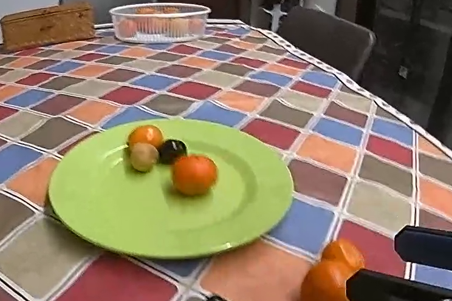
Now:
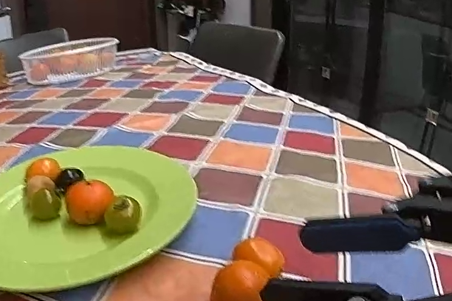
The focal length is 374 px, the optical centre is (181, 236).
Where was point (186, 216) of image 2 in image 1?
[285, 207]
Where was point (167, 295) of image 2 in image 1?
[262, 278]
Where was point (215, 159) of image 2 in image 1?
[305, 152]
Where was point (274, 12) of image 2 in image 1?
[360, 2]
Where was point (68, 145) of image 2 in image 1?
[164, 112]
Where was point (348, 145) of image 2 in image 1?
[424, 160]
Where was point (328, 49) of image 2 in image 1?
[408, 47]
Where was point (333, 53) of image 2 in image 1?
[413, 52]
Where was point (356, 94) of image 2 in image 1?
[429, 98]
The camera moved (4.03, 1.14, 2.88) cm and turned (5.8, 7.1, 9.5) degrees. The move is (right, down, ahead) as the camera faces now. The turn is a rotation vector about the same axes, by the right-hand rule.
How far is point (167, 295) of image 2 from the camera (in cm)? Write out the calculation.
In image 1: (262, 278)
Lens distortion: small
Without the rotation = (262, 278) rotated by (-5.8, -7.1, -9.5) degrees = (224, 305)
Disparity in x = 224 - 167 = 57 px
Pixels from centre = 224 - 181 = 43 px
Depth = (focal length × move right - pixels from centre × move ahead) / disparity = (374 × 4.03 - 43 × 2.88) / 57 = (1507.22 - 123.84) / 57 = 1383.38 / 57 = 24.3 cm
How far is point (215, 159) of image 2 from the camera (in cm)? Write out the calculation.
In image 1: (305, 152)
Lens distortion: too large to triangulate
Estimated depth ≈ 39.8 cm
